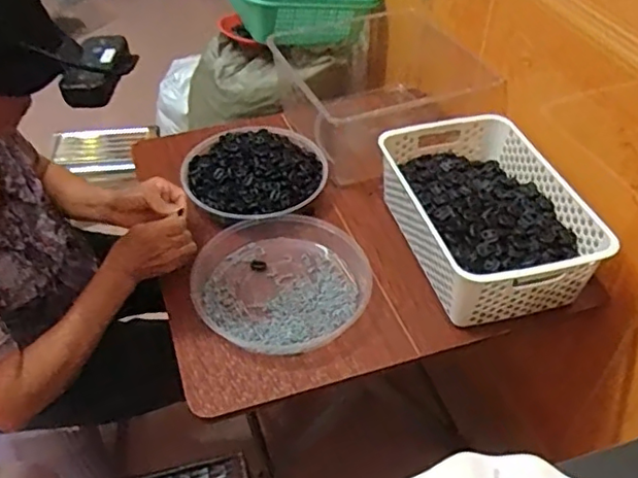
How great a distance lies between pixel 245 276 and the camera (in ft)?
2.858

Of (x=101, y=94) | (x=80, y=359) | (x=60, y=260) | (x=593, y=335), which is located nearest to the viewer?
(x=101, y=94)

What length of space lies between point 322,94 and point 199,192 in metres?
0.503

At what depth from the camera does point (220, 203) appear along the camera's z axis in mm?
924

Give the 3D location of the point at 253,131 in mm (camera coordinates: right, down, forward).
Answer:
(-112, -182, 1046)

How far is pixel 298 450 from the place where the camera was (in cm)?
109.0

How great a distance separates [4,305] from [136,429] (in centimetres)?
60.5

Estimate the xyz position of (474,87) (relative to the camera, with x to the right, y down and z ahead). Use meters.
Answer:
(0.246, -0.241, 0.998)

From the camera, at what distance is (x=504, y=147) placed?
3.134ft

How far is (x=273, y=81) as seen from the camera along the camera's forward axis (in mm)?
1360

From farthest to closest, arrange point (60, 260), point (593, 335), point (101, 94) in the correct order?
point (593, 335) > point (60, 260) > point (101, 94)

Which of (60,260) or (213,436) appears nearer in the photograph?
(60,260)

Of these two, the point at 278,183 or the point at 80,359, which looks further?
the point at 278,183

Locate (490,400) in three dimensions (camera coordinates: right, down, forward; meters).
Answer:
(0.321, 0.304, 1.188)

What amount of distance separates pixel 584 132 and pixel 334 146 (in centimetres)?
38.1

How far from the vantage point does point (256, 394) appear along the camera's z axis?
2.435 feet

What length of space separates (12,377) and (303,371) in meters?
0.339

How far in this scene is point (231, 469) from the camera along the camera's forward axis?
88.5 cm

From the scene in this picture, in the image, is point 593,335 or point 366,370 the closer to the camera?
point 366,370

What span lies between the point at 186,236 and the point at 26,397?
0.916ft

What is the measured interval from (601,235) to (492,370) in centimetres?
45.4

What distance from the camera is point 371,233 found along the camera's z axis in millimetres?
939

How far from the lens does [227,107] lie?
140.4 centimetres
